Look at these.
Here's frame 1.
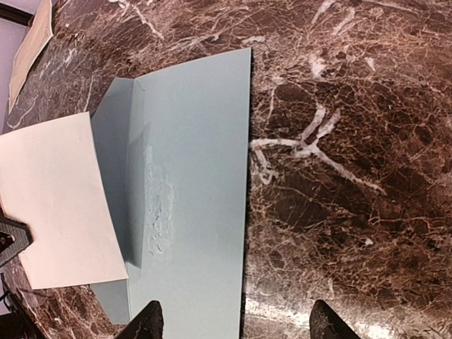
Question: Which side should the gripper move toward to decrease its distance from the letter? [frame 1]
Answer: left

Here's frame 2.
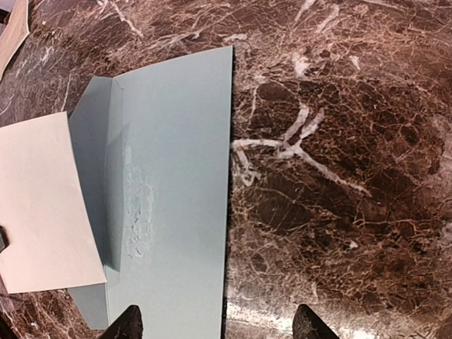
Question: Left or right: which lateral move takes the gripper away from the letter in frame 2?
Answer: right

